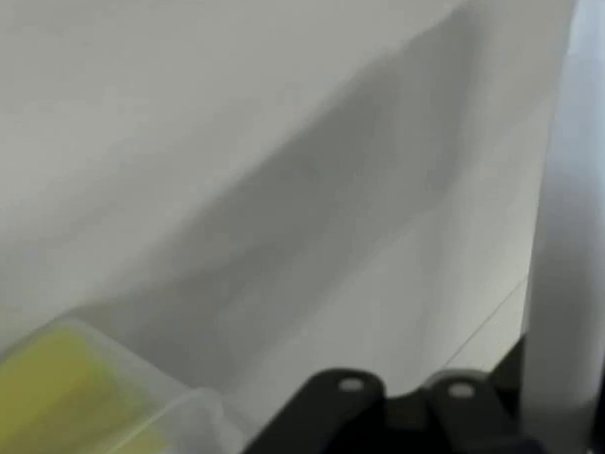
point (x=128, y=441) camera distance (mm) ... 233
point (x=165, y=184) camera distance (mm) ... 260
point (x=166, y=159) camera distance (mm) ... 255
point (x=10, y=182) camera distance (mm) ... 223
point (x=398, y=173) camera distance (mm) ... 349
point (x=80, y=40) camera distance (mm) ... 216
